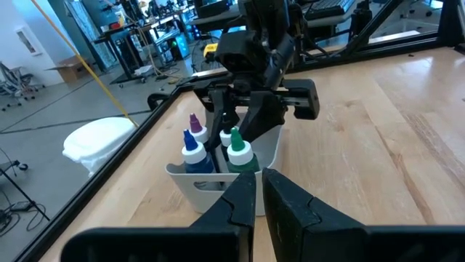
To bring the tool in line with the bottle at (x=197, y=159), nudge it left.
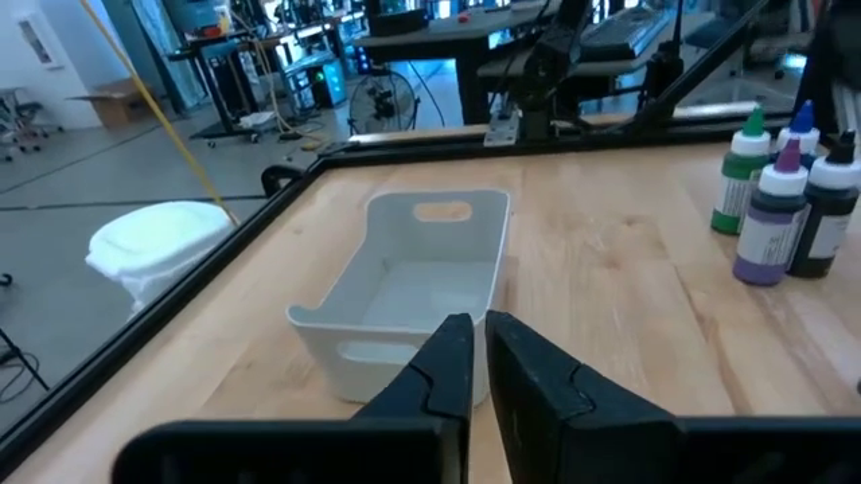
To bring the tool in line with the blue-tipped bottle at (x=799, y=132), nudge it right.
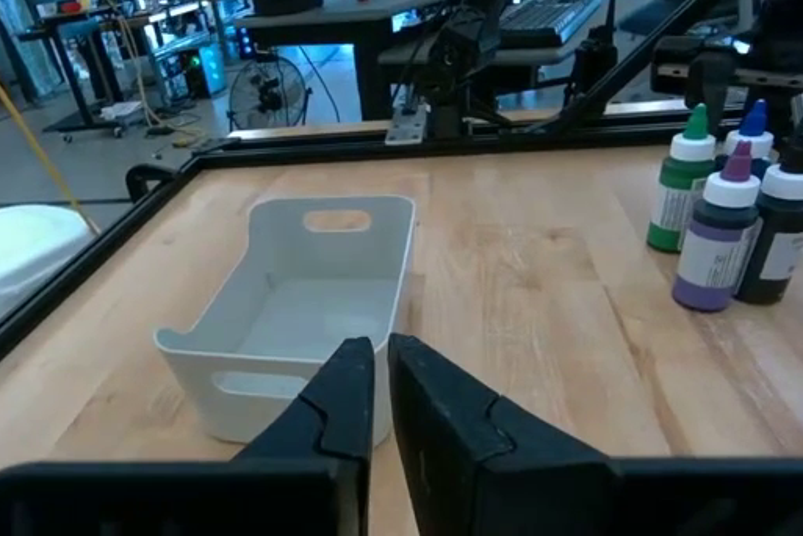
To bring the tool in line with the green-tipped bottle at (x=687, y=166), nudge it right.
